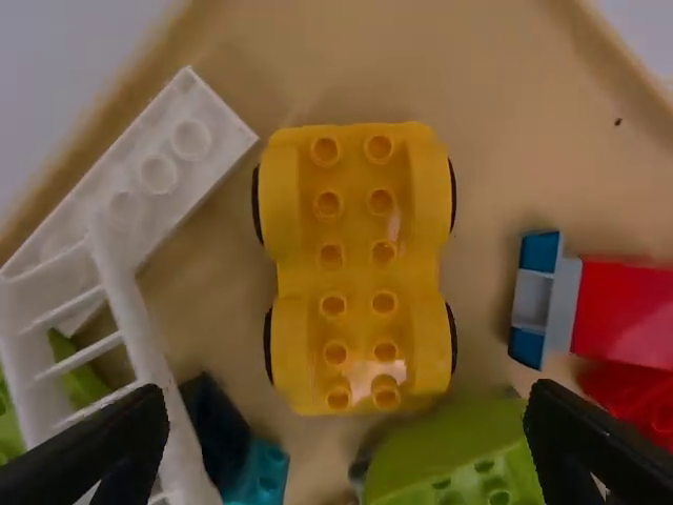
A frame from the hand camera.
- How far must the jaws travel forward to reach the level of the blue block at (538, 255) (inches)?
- 2.4 in
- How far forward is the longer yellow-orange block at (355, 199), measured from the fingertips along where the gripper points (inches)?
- 2.0 in
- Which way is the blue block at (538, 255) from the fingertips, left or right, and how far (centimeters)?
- 6.8 cm to the right
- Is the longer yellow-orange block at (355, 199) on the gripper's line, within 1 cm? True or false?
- false
